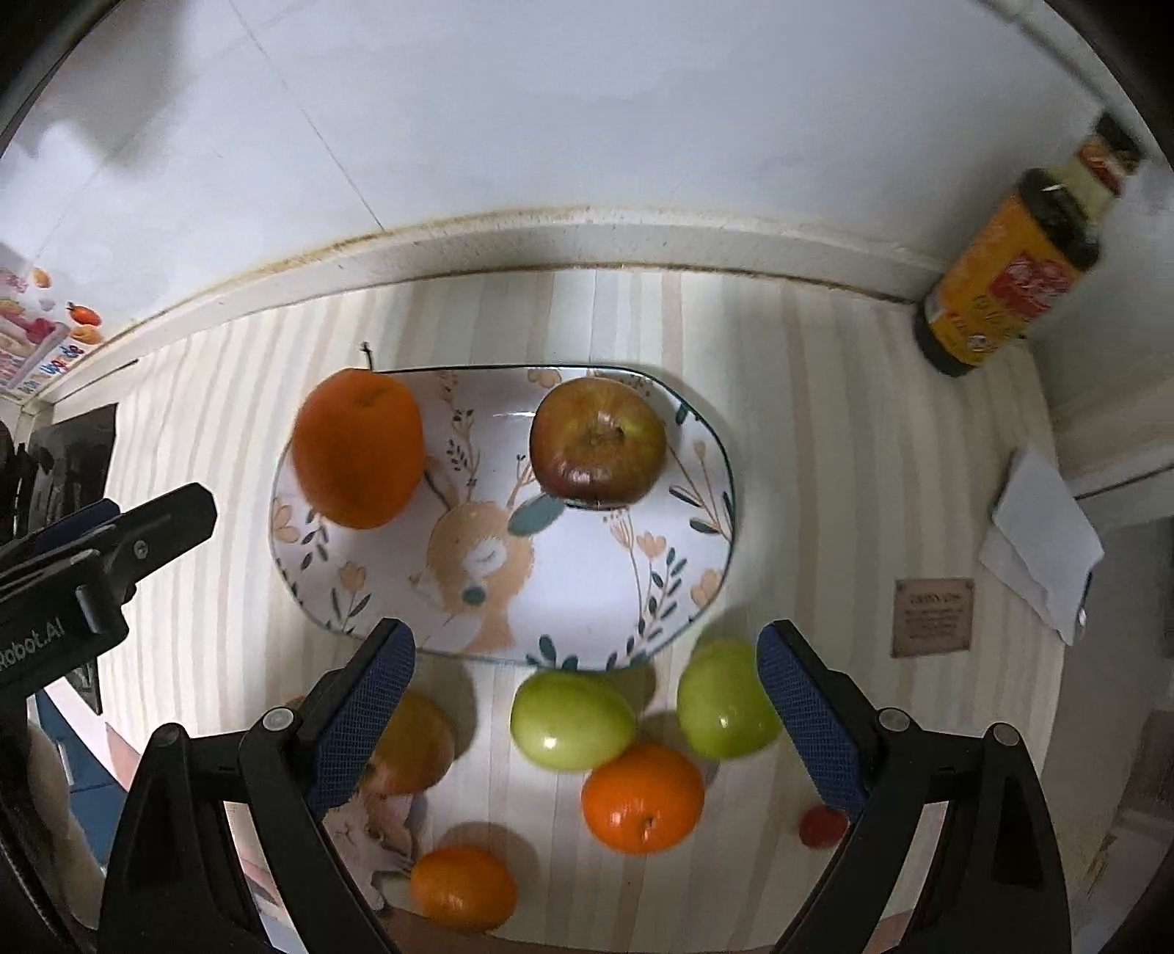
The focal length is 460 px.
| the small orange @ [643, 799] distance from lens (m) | 0.177 |
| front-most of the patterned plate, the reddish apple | reddish apple |
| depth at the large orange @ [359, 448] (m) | 0.196 |
